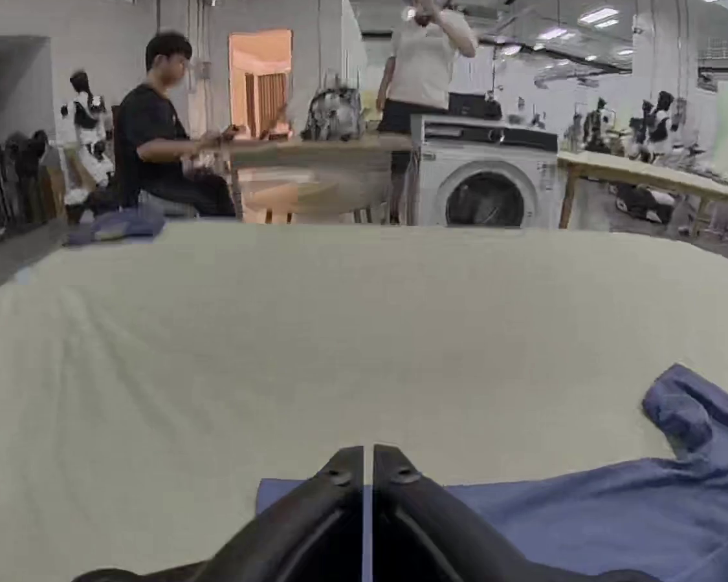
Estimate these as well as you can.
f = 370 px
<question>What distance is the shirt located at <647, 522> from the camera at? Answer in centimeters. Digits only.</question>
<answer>24</answer>
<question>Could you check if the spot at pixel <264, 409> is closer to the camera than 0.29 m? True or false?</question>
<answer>False.</answer>
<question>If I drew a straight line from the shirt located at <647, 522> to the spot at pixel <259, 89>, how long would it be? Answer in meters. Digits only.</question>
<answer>6.93</answer>
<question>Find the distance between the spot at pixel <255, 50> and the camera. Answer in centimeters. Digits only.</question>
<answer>534</answer>
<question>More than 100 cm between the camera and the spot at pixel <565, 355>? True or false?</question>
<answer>False.</answer>
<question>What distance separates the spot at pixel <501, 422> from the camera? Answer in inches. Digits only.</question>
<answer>15</answer>
